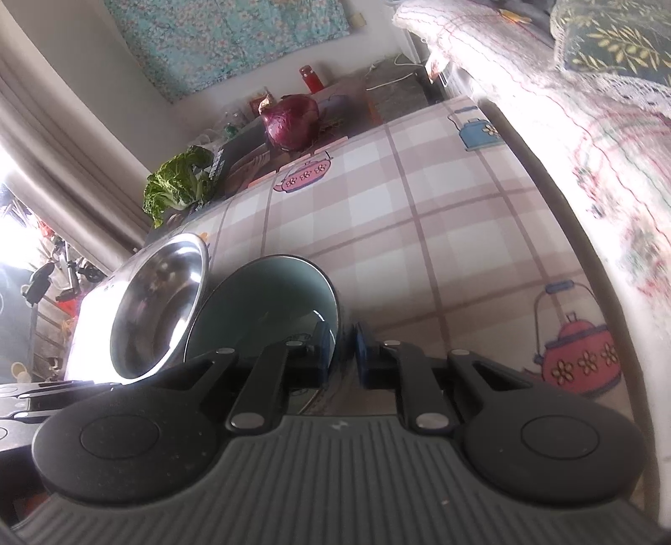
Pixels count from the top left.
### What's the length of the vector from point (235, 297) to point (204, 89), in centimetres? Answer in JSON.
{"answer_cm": 193.6}

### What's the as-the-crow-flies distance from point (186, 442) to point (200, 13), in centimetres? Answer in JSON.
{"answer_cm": 197.8}

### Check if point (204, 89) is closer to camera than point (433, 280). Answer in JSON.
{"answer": false}

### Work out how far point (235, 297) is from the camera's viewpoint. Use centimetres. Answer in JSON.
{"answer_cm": 17.9}

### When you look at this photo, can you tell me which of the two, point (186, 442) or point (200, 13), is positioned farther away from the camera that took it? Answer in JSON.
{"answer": "point (200, 13)"}

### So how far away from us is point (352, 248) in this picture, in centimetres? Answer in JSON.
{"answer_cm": 24.4}

